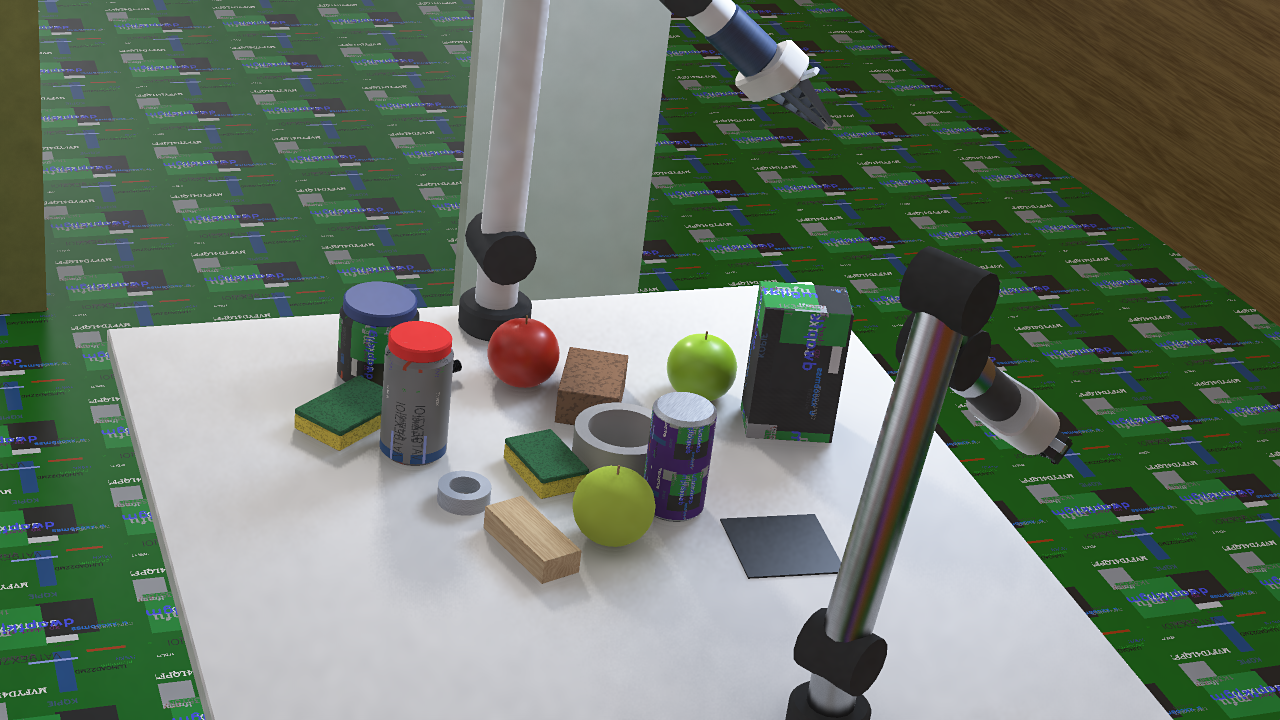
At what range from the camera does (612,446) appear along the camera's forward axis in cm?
230.4

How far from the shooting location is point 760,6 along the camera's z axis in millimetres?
6235

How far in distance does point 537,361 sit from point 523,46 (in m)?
0.345

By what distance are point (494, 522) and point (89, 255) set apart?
100.54 inches

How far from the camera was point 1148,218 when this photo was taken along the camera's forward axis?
17.037 ft

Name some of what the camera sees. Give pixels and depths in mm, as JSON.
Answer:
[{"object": "block", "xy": [532, 539], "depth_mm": 2177}]

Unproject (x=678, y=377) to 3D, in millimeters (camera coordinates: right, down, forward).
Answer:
(43, 20, 2465)

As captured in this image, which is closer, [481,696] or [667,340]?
[481,696]

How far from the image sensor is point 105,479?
3838 mm

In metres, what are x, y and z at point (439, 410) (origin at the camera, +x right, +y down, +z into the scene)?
(-0.208, 0.052, 2.291)

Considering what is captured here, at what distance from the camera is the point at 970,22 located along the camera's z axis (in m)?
5.735

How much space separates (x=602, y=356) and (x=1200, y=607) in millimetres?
1772

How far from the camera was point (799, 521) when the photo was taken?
2.302 meters

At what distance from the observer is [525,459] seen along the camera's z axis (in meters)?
2.305

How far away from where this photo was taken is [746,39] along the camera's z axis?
2539mm

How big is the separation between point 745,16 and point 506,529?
2.329 ft

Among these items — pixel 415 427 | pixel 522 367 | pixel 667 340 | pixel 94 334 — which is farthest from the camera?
pixel 94 334

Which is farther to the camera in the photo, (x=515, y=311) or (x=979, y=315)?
(x=515, y=311)
